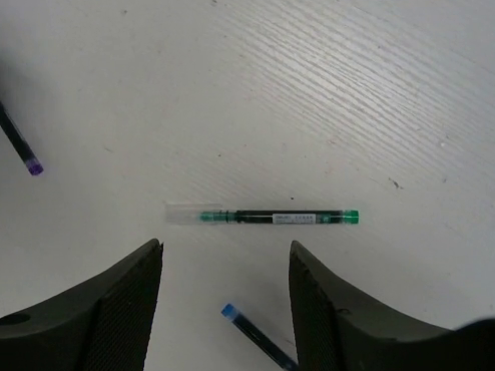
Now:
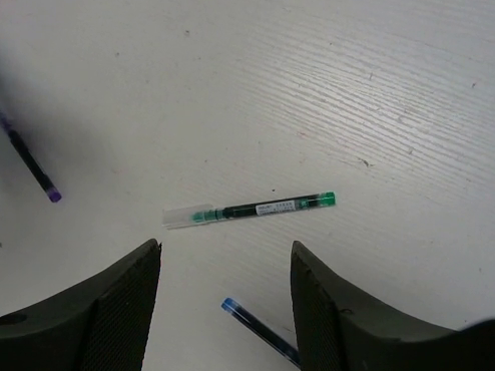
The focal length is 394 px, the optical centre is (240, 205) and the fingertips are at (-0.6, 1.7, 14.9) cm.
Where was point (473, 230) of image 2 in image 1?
[492, 267]
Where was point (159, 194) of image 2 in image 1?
[163, 184]
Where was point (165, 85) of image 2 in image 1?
[181, 61]
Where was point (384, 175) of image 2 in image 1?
[413, 201]
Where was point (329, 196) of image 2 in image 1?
[353, 214]
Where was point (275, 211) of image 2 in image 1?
[293, 222]
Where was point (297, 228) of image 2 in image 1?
[312, 241]
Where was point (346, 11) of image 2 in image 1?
[402, 12]
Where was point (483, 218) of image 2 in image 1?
out of view
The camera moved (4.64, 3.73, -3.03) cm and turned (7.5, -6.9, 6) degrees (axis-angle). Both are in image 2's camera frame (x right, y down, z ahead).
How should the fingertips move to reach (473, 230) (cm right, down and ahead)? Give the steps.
In image 1: (492, 267)
Lens distortion: small
Corrected for the turn = (492, 267) rotated by (-7.5, 6.9, -6) degrees = (582, 297)
Shift in x = 582 - 473 = 109 px
Pixels from centre = 582 - 240 = 342 px
Depth = (focal length * move right - pixels from centre * move ahead) / shift = (394 * 4.64 - 342 * (-3.03)) / 109 = (1828.16 - (-1036.26)) / 109 = 2864.42 / 109 = 26.3 cm
Right of the camera ~ 15.7 cm
Down from the camera ~ 1.7 cm
Offset = (right, down, depth) - fingertips = (15.7, 1.7, 26.3) - (-0.6, 1.7, 14.9) = (16.3, 0.0, 11.4) cm
Between the fingers? no
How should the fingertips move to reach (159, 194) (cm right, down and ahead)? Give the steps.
In image 1: (163, 184)
Lens distortion: small
Corrected for the turn = (163, 184) rotated by (-7.5, 6.9, -6) degrees = (212, 241)
Shift in x = 212 - 159 = 53 px
Pixels from centre = 212 - 240 = -28 px
Depth = (focal length * move right - pixels from centre * move ahead) / shift = (394 * 4.64 - (-28) * (-3.03)) / 53 = (1828.16 - 84.84) / 53 = 1743.32 / 53 = 32.9 cm
Right of the camera = (x - centre x) * depth / focal length = (159 - 240) * 32.9 / 394 = -6.8 cm
Down from the camera = (y - centre y) * depth / focal length = (194 - 205) * 32.9 / 394 = -0.9 cm
Offset = (right, down, depth) - fingertips = (-6.8, -0.9, 32.9) - (-0.6, 1.7, 14.9) = (-6.2, -2.6, 18.0) cm
Between the fingers? no
